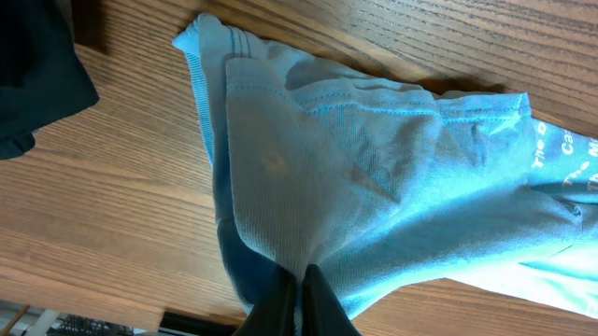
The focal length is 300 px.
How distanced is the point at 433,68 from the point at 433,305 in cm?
27.6

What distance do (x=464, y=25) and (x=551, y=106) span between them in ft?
0.298

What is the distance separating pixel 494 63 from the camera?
19.4 centimetres

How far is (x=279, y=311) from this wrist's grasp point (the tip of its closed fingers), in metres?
0.033

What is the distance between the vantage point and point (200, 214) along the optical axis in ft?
0.909

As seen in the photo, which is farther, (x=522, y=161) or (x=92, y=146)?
(x=92, y=146)

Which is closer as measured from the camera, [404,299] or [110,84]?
[110,84]

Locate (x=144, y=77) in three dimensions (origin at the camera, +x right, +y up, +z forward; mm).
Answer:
(-107, 63, 207)

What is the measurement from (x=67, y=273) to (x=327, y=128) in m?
0.344

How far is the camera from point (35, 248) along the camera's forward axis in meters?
0.314

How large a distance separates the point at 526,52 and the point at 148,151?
27.6cm

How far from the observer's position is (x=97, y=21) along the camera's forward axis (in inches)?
7.38

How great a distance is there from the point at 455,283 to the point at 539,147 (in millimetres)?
171

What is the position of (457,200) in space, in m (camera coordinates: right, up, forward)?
(0.117, -0.023, 0.225)

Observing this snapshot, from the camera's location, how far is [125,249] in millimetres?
310

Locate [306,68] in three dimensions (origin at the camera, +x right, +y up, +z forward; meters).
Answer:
(0.004, 0.063, 0.191)

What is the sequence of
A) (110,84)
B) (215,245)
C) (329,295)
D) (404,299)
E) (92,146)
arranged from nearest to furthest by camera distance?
(329,295) < (110,84) < (92,146) < (215,245) < (404,299)

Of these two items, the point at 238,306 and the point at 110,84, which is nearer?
the point at 110,84

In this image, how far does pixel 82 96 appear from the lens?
174 millimetres

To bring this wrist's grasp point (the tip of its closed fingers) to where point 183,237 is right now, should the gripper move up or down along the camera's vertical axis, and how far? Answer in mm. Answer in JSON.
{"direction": "down", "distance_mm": 33}

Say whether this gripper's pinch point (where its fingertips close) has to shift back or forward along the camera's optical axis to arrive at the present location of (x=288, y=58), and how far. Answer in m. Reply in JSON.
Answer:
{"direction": "forward", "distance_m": 0.093}

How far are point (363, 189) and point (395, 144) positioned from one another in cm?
3.9

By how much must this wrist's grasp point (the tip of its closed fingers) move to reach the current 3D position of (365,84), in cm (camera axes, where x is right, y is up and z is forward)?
(4.3, 8.8, 10.0)

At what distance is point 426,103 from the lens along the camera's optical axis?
0.199 metres

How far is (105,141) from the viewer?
0.778 feet

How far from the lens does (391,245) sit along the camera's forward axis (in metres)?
0.216

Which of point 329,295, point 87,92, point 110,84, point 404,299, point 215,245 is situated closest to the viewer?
point 329,295
